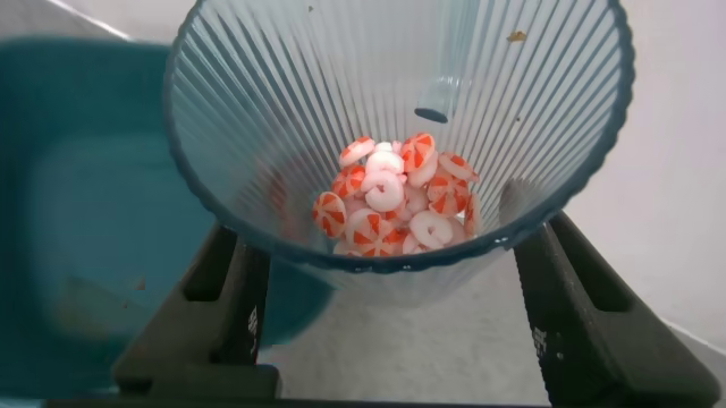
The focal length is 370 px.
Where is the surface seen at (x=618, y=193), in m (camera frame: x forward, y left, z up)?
(0.370, -0.262, 0.015)

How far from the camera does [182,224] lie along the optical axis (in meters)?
0.282

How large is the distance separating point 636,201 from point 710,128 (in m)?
0.097

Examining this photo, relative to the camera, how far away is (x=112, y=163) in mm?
276

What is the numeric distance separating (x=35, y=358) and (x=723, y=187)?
1.728 feet

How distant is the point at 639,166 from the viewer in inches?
13.30

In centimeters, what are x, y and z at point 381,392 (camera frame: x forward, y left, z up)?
(30.7, -1.8, -15.4)

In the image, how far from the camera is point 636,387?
0.063m

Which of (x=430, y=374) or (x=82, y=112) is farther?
(x=430, y=374)

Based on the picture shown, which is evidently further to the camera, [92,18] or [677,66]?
[92,18]

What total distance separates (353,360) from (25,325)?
0.219 meters

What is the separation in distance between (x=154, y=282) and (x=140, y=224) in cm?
4.5

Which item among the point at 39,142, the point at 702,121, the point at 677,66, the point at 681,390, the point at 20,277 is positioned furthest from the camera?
the point at 702,121

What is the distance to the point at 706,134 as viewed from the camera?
0.974ft

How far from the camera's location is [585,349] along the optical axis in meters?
0.075

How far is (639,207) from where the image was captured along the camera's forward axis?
377 mm

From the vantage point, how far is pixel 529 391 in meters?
0.379
